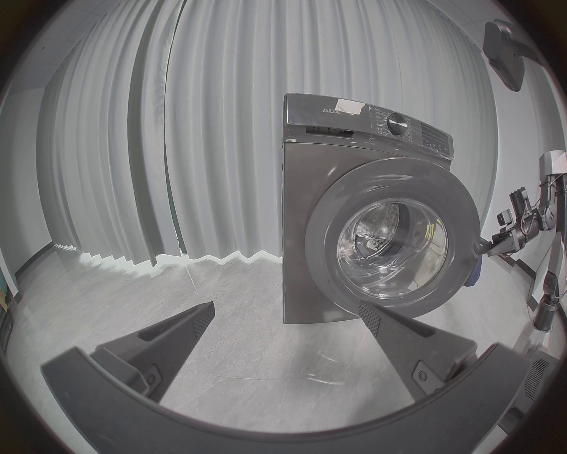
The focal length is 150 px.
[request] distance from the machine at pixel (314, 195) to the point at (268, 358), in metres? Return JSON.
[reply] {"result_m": 0.616}
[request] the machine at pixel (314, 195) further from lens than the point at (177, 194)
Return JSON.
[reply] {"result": false}
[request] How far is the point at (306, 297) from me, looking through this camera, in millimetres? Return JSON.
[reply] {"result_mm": 542}
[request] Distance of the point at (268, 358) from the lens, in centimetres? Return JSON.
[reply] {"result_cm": 48.7}
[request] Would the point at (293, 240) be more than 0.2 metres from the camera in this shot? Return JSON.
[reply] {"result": true}
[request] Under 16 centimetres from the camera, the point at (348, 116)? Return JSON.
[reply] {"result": false}
